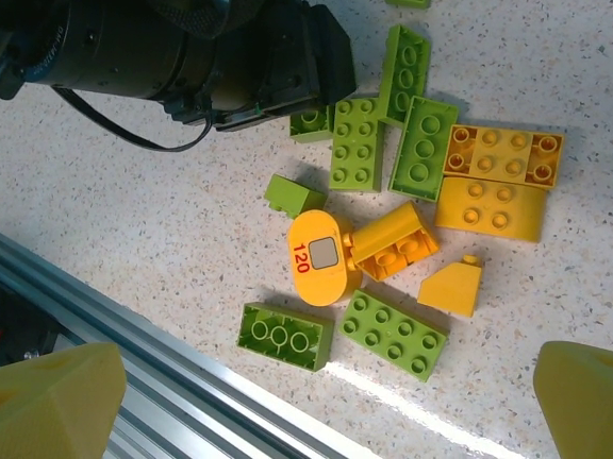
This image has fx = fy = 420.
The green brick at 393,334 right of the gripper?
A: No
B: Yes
B
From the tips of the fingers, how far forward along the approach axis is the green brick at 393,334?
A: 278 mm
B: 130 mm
B
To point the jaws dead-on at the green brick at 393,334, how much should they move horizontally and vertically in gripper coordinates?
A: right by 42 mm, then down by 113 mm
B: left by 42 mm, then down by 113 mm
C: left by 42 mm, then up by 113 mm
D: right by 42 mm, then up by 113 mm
A
